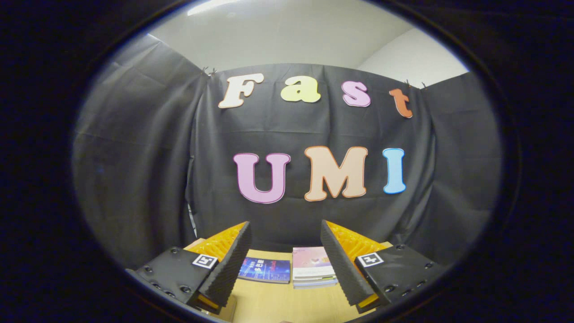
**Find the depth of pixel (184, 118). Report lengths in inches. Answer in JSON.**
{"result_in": 27.0}

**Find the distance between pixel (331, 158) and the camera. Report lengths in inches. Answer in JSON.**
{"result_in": 29.9}

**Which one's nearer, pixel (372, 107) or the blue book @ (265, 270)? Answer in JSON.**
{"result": "blue book @ (265, 270)"}

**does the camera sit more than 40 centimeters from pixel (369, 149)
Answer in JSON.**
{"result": true}

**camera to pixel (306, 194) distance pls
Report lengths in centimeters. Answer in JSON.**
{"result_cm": 75.4}

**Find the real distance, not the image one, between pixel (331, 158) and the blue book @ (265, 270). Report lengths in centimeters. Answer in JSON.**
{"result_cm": 68.9}

